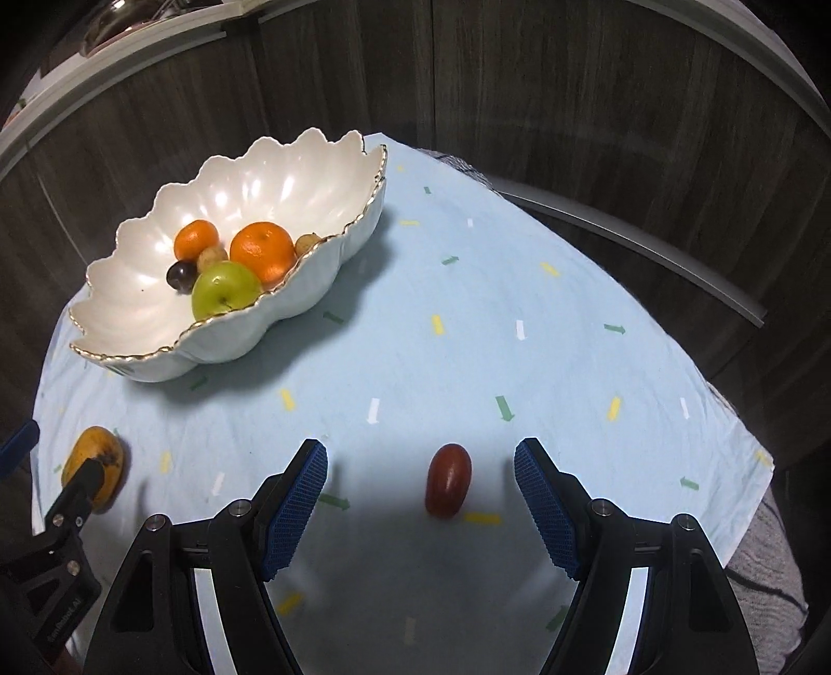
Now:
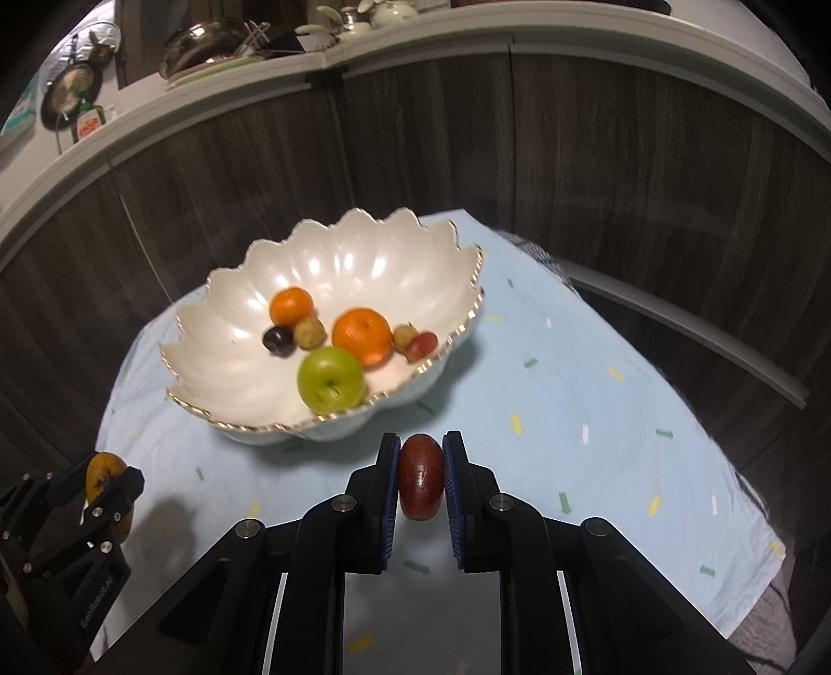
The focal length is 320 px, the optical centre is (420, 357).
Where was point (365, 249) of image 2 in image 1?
[273, 173]
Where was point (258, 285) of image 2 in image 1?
[166, 228]
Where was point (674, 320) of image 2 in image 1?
[614, 233]
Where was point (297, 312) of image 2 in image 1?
[200, 244]
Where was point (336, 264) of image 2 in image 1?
[244, 193]
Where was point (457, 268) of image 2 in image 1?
[364, 172]
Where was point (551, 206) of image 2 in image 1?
[474, 123]
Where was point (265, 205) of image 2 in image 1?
[180, 158]
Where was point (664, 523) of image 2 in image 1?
[629, 428]
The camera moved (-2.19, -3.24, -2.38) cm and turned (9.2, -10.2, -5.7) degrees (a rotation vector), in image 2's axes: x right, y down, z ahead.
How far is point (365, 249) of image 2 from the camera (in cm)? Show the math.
Match in image 1: (273, 173)
Lens distortion: too large to triangulate
Depth by eye ~ 33.7 cm
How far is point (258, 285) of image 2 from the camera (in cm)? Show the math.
Match in image 1: (166, 228)
Lens distortion: too large to triangulate
Depth by eye ~ 31.9 cm
